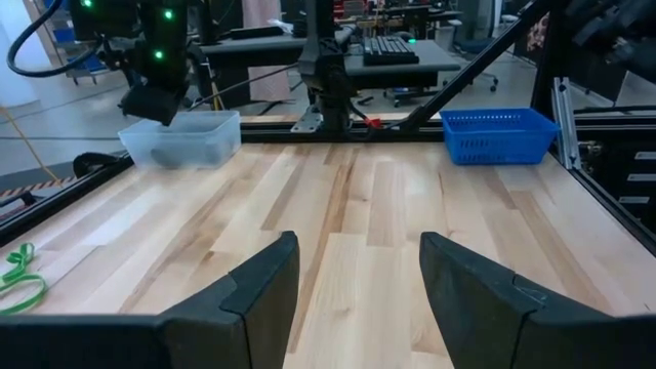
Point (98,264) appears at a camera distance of 14.3 inches.
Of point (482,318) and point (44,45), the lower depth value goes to point (482,318).
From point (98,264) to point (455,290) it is 16.0 inches.
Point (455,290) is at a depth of 3.2 inches.
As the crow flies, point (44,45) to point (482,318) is 249.5 inches.
